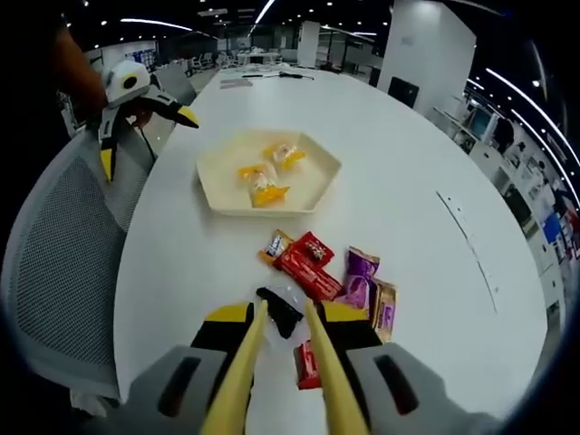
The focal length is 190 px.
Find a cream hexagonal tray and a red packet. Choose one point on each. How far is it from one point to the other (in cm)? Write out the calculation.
Cream hexagonal tray: pixel (217, 190), depth ~ 25.9 cm
Red packet: pixel (308, 267), depth ~ 18.9 cm
Gap across the image ~ 15.1 cm
Depth gap = 25.9 - 18.9 = 7.0 cm
Straight-line distance = sqrt(gap across the image**2 + depth gap**2) = sqrt(15.1**2 + 7.0**2) = 16.6 cm
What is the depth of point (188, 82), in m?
1.146
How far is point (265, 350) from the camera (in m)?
0.147
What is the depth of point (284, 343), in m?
0.153
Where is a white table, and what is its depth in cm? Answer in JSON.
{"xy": [399, 163], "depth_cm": 37.0}
